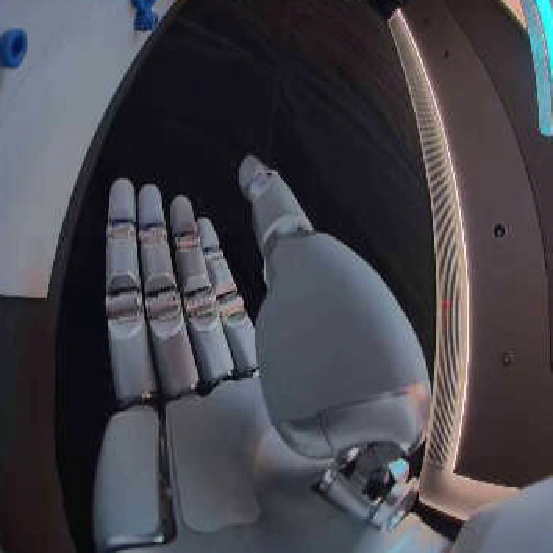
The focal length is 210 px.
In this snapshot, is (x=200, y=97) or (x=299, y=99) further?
(x=299, y=99)

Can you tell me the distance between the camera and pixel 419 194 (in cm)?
114.1

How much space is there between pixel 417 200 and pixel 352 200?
2.120 feet

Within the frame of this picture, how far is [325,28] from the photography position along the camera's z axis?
3.057 feet

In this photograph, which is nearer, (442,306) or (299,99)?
(299,99)

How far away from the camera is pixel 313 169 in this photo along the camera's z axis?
0.738 m

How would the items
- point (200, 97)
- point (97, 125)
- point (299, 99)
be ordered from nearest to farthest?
point (97, 125) → point (200, 97) → point (299, 99)

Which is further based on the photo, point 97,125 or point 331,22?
point 331,22

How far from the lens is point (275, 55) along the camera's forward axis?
0.701 m

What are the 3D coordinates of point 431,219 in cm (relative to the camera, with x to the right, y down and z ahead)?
(104.0, -28.5, 116.9)

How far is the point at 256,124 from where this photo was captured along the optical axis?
62.2 centimetres

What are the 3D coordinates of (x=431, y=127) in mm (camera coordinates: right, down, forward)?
(1200, -885, 1195)

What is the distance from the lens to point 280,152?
66.7 cm

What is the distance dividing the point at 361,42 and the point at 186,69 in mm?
1438

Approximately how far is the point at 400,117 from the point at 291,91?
3.315 ft

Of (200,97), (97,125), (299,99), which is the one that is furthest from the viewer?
(299,99)

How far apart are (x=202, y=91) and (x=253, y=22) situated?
19.12 inches

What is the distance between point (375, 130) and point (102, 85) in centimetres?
124.3

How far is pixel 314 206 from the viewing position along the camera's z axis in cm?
72.4

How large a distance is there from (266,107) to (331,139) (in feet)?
1.043

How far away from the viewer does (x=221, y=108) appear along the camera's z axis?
55.3 centimetres

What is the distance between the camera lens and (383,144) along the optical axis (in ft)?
3.314

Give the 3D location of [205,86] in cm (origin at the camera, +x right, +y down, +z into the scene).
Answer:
(-22.2, -46.9, 52.9)
